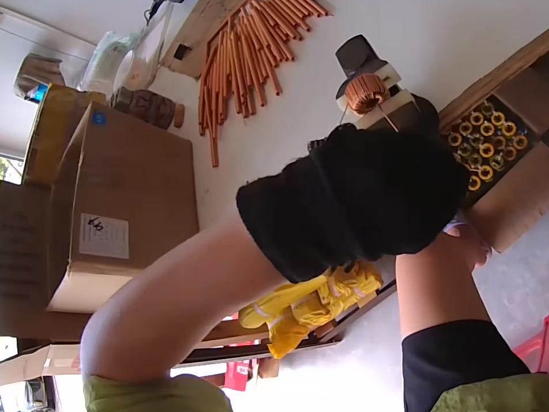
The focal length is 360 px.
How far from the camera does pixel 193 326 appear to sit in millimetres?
228

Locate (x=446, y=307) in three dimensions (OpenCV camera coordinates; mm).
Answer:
(244, 147, 454)

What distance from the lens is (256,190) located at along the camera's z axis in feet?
0.650

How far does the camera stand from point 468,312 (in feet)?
1.487

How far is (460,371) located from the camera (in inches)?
14.44

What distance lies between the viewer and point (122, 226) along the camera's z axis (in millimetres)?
436

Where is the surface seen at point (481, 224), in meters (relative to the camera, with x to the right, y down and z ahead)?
(0.499, 0.040, 0.758)

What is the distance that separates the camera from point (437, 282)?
18.65 inches

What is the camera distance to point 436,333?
43.7 cm

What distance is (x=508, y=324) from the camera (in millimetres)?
777

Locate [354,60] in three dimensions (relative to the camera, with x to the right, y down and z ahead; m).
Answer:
(0.065, -0.134, 0.301)

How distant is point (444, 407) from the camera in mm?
345
